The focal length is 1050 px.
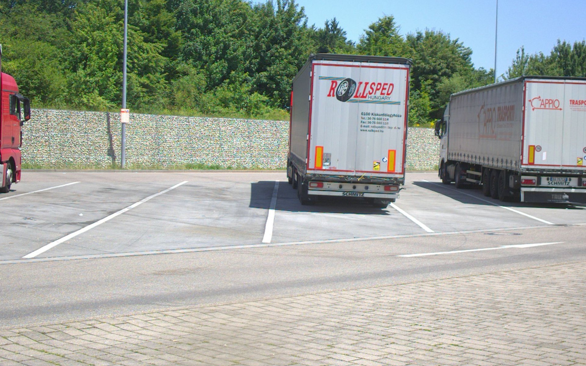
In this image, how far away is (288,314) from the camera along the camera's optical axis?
9.35m

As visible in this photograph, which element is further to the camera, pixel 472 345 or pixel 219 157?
pixel 219 157

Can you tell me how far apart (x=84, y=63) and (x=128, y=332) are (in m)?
45.1

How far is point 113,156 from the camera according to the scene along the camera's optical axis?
4790 centimetres

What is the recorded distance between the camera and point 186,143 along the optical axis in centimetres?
5111

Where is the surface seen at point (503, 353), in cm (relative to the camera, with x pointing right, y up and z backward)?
(156, -126, -778)

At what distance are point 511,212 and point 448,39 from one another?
44726 millimetres

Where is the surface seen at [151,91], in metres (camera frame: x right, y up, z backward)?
(-7.02, 4.52, -52.13)

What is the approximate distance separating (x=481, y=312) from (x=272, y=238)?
10.2m

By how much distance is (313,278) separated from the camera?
13.1 m

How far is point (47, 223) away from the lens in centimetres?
2072

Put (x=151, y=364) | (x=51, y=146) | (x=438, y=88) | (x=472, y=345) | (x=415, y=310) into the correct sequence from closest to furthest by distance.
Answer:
(x=151, y=364) < (x=472, y=345) < (x=415, y=310) < (x=51, y=146) < (x=438, y=88)

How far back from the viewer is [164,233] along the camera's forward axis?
19.9 meters

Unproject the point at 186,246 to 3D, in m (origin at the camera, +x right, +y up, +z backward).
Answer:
(-1.82, -1.08, -17.89)

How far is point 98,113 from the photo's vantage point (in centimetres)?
4776

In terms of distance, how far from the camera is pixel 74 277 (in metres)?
13.0

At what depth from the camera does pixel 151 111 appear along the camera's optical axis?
5136 centimetres

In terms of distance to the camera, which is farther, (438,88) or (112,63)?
(438,88)

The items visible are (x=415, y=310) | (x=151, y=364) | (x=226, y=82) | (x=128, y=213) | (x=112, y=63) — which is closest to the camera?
(x=151, y=364)

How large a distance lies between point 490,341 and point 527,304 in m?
2.02

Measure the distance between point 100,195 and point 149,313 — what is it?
20640mm

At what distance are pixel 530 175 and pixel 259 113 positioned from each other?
91.0 ft

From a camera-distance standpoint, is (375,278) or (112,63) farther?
(112,63)
